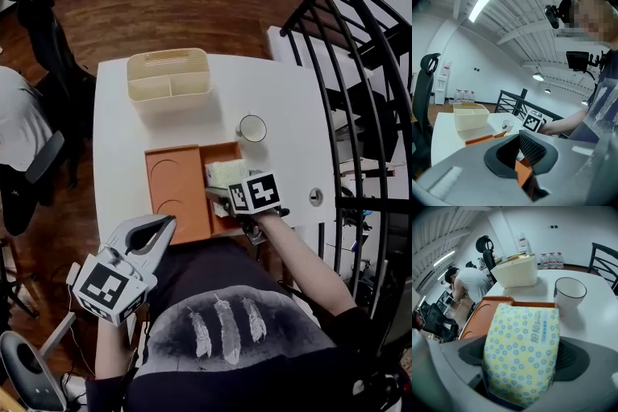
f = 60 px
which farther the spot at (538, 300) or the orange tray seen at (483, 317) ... the spot at (538, 300)
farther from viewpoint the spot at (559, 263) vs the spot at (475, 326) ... the spot at (559, 263)
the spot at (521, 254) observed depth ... 9.8 inches
